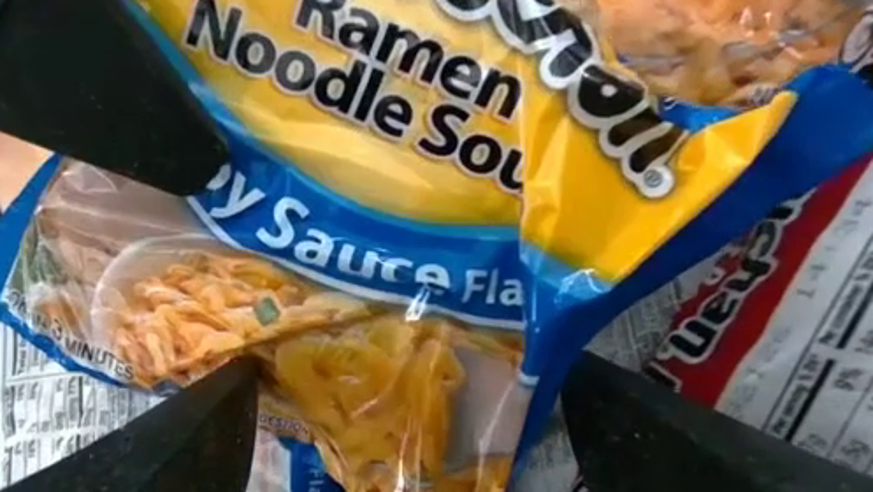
Taken left-right from the claw, the yellow-and-blue noodle packet at (459,180) is located 6 millimeters to the right.
In the wrist camera image, pointing straight at the yellow-and-blue noodle packet at (459,180) requires the gripper to move up.
The distance between the camera and the yellow-and-blue noodle packet at (459,180) comes out to 90 millimeters.
